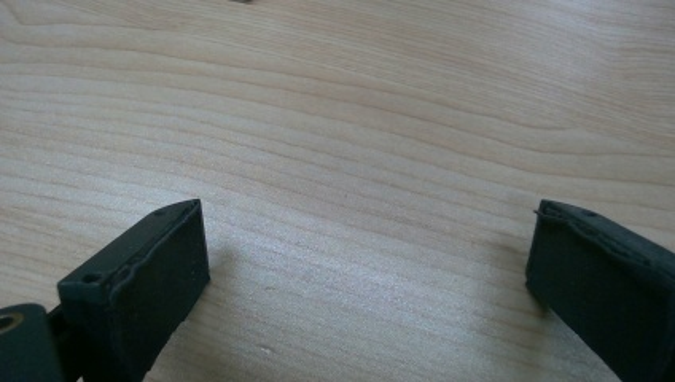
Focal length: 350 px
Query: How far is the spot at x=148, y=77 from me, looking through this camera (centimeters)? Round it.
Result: Estimated at 13 centimeters.
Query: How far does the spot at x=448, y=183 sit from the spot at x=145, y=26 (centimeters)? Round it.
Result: Around 14 centimeters.
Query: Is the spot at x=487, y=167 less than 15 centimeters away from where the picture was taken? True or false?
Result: True.
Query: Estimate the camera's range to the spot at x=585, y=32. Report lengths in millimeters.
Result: I'd estimate 141 millimeters.
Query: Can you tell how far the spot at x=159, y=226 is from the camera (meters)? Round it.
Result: 0.07 meters, roughly.
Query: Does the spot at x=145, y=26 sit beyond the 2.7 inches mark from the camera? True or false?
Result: True.
